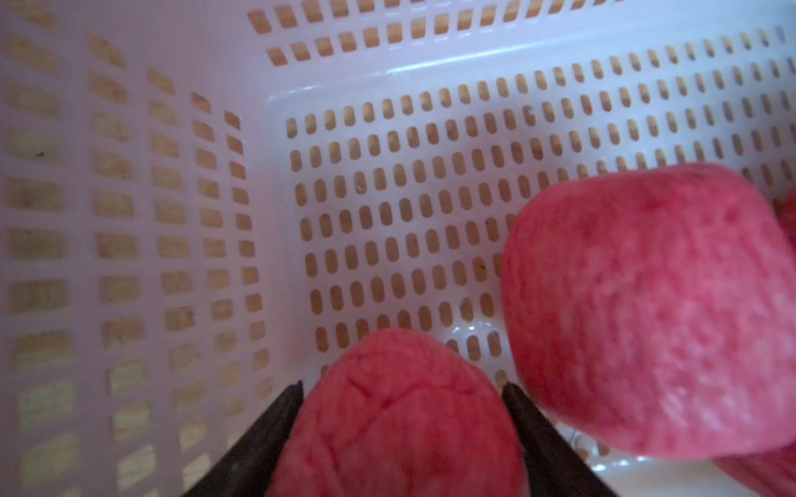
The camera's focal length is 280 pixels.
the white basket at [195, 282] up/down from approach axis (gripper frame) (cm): 3.5 up
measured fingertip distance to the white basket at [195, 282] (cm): 7.8
